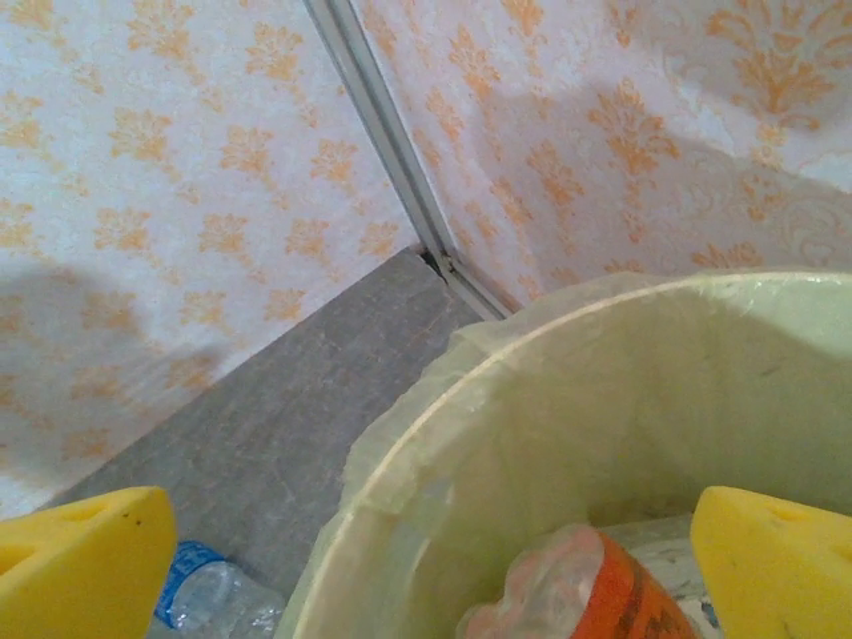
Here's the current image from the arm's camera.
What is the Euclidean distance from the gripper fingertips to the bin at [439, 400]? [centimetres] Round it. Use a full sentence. The Euclidean distance from the gripper fingertips to the bin at [439, 400] is 9 cm.
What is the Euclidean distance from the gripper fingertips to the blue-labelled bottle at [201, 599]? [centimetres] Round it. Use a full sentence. The Euclidean distance from the gripper fingertips to the blue-labelled bottle at [201, 599] is 45 cm.
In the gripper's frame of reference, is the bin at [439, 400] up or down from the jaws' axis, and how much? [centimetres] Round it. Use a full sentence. In the gripper frame, the vertical correction needed to align with the bin at [439, 400] is 3 cm down.
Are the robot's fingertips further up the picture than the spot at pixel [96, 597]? Yes.
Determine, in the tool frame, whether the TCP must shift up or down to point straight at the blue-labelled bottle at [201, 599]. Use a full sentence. In the tool frame, pointing straight at the blue-labelled bottle at [201, 599] requires the gripper to move down.
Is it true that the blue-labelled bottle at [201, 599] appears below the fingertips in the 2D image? Yes.
